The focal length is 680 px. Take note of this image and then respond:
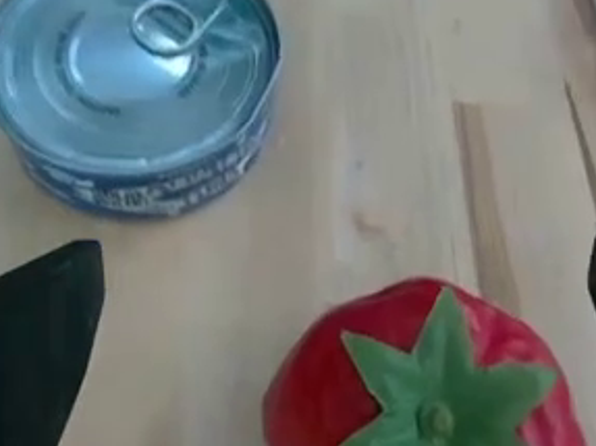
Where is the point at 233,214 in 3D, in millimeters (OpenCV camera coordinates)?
(-20, -3, 206)

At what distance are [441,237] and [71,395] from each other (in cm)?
13.7

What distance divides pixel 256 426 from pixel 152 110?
8.9 centimetres

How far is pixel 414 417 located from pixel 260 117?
98 mm

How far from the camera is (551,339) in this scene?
0.20m

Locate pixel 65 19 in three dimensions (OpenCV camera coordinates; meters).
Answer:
(-0.069, -0.060, 0.195)

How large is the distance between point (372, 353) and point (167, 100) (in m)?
0.10

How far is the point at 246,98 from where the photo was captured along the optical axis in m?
0.19

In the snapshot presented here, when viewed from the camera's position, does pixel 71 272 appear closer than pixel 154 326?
Yes

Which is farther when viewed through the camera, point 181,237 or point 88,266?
point 181,237

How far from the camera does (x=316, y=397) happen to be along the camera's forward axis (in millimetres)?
133

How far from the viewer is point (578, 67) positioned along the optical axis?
24.4 cm

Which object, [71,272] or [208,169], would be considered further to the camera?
[208,169]

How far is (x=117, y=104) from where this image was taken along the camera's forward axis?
0.18m

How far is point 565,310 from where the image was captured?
20.4 centimetres

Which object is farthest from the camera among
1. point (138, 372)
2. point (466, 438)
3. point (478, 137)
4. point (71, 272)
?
point (478, 137)

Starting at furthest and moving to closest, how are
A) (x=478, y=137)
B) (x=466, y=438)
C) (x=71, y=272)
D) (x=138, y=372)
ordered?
(x=478, y=137) > (x=138, y=372) > (x=466, y=438) > (x=71, y=272)

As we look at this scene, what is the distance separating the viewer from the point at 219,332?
191mm

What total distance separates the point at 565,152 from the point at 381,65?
70mm

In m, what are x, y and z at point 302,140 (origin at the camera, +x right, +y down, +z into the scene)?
(0.001, -0.027, 0.220)

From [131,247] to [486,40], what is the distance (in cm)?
14.8

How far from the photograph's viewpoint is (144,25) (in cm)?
19.8

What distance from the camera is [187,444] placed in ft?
0.59
